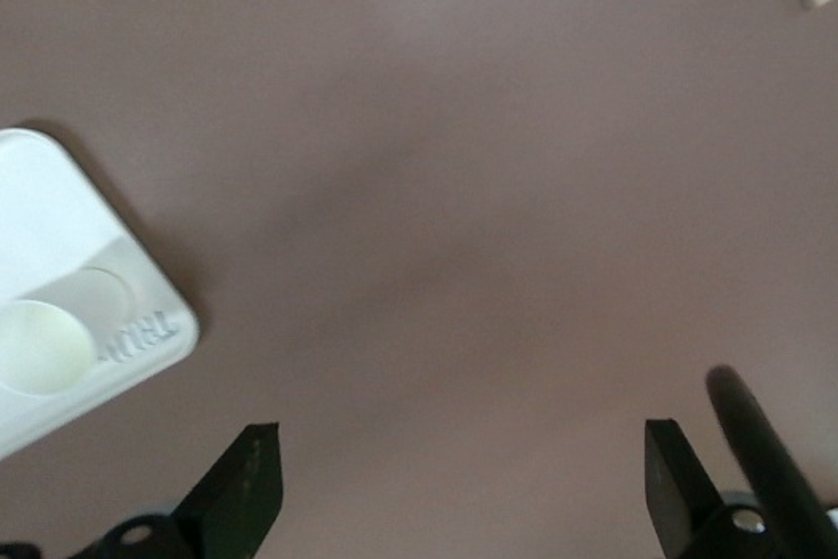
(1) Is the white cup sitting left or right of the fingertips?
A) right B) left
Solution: B
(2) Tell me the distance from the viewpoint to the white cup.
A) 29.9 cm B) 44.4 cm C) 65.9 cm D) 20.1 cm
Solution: B
